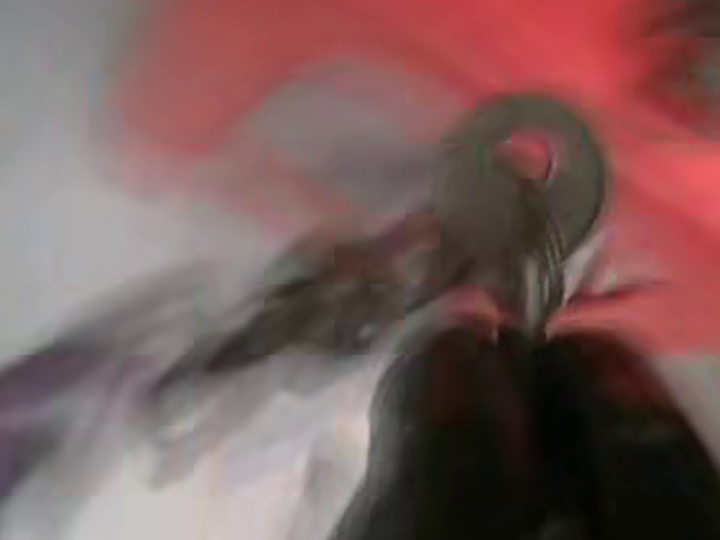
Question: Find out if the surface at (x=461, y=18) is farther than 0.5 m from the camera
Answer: nope

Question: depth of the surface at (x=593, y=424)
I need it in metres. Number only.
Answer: 0.069

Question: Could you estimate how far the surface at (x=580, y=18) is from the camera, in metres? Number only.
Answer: 0.246

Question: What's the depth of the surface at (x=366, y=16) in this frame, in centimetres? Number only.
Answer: 23.6

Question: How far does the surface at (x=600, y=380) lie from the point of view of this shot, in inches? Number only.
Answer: 2.9

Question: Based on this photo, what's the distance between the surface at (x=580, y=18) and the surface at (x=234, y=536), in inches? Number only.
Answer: 20.3

